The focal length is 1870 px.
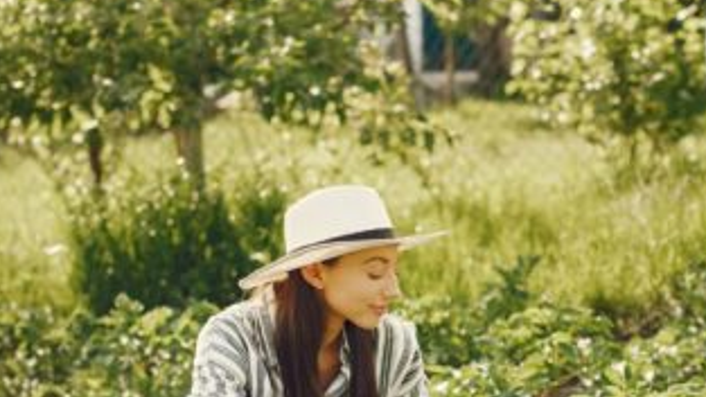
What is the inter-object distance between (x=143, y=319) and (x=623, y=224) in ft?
7.56

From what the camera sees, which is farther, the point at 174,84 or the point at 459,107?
the point at 459,107

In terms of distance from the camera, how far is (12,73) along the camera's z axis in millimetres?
7683

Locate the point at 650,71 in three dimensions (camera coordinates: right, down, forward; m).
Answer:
(1.30, -0.56, 8.18)

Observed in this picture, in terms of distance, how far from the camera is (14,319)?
6765mm

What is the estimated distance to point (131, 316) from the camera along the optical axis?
626cm

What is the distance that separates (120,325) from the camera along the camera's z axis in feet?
20.1

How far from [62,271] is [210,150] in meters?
3.42

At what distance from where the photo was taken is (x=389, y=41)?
48.8ft

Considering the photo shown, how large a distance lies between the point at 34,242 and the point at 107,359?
8.01 ft

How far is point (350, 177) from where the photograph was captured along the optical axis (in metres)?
9.01

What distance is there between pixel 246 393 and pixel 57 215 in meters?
4.14

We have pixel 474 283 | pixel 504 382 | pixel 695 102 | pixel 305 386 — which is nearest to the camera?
pixel 305 386

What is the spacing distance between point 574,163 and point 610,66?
1079 mm

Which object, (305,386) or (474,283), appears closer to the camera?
(305,386)

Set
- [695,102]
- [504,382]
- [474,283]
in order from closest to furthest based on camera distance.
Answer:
[504,382] < [474,283] < [695,102]

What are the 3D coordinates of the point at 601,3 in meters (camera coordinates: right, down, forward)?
(1.08, -0.85, 8.16)

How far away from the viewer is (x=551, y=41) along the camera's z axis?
907 cm

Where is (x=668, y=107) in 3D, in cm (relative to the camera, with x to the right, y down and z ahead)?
(141, -41, 833)

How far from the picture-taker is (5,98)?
25.4ft

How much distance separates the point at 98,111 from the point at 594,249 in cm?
219

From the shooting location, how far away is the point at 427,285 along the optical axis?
7.17m

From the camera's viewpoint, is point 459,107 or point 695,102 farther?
point 459,107
